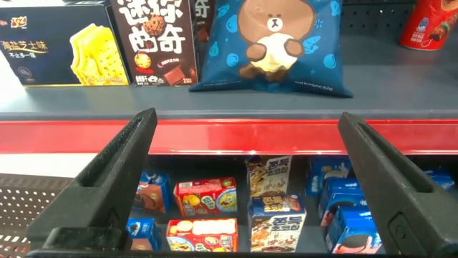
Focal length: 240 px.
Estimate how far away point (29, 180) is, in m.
0.281
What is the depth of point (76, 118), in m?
0.297
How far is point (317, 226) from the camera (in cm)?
61.3
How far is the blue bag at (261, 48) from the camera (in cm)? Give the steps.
Real size ≈ 15.6 cm
Edges: (207, 48), (339, 48)
Size in pixels = 339 - 207 = 132 px
Distance = focal length × real size / size in pixels = 240 × 15.6 / 132 = 28.4 cm
